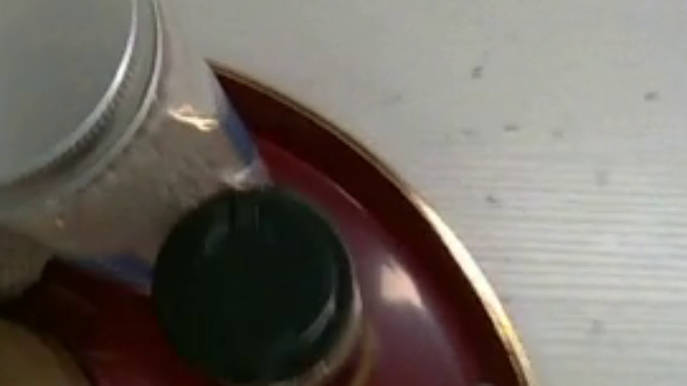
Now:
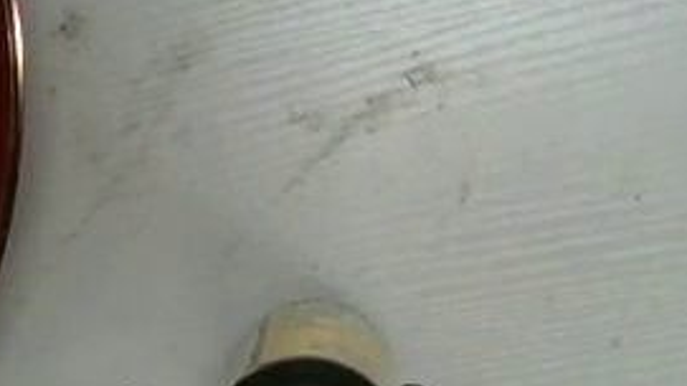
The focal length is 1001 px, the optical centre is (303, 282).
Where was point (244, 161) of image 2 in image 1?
out of view
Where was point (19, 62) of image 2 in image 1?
out of view
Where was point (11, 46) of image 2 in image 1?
out of view
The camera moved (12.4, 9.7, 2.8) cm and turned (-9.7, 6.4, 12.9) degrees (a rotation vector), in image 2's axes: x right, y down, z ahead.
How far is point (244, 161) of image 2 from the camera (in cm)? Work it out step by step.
Match in image 1: out of view, so can't triangulate
Depth ≈ 27.6 cm
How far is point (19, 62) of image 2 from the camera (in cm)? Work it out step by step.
Match in image 1: out of view, so can't triangulate
Depth ≈ 25.3 cm
